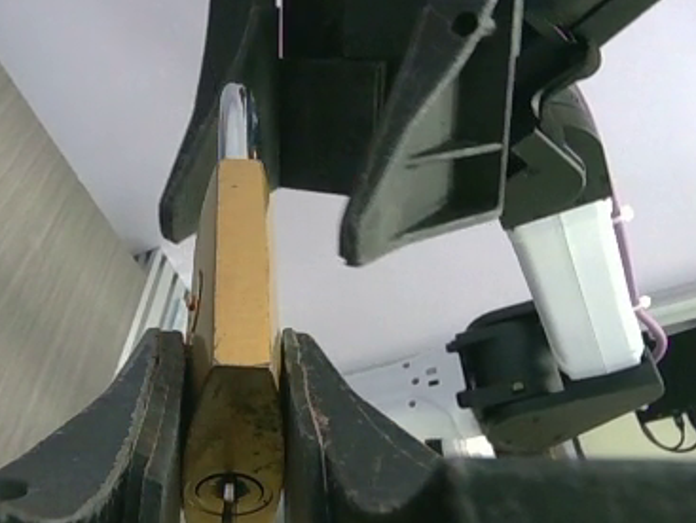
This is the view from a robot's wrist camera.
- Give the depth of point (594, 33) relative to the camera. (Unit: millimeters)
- 317 mm.
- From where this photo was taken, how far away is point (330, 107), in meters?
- Somewhere near 0.258 m.
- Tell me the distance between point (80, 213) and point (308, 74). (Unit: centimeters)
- Roughly 57.2 cm.
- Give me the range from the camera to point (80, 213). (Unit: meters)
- Roughly 0.761 m from the viewpoint.
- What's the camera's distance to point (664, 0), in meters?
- Estimated at 0.725 m.
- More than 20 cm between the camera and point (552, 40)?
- Yes
